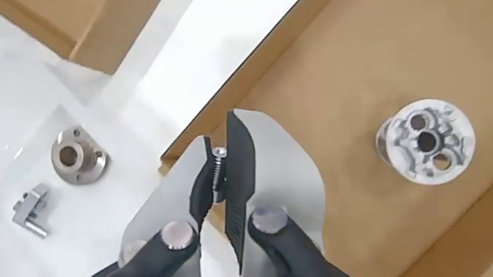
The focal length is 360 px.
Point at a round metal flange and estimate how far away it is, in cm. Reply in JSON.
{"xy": [79, 159], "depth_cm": 32.1}
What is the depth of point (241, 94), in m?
0.302
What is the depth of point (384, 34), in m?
0.298
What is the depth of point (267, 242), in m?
0.083
